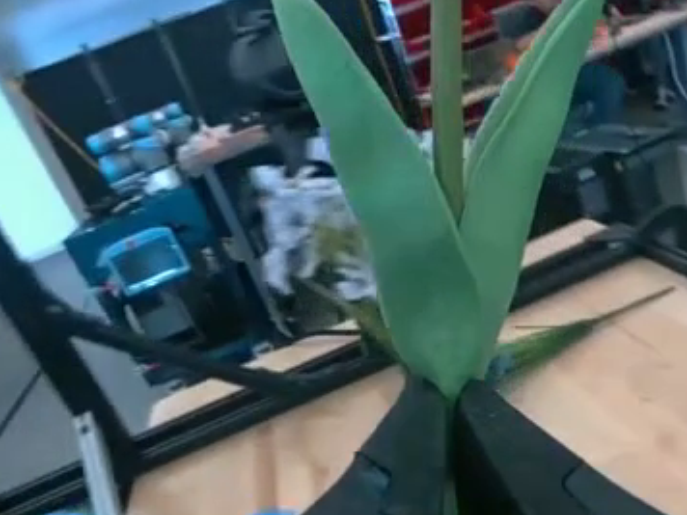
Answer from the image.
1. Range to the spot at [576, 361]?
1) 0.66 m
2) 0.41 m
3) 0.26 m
1) 0.66 m
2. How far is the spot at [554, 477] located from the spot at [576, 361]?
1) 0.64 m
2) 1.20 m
1) 0.64 m
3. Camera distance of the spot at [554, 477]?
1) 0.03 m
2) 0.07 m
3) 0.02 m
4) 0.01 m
2) 0.07 m
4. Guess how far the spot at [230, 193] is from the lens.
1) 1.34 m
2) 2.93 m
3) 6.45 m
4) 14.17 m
2) 2.93 m
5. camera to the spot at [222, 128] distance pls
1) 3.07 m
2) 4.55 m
1) 3.07 m
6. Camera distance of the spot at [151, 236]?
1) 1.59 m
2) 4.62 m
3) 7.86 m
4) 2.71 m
4) 2.71 m
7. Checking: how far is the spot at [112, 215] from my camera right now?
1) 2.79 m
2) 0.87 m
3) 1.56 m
1) 2.79 m
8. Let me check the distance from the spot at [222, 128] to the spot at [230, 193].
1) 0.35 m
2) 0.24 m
1) 0.35 m
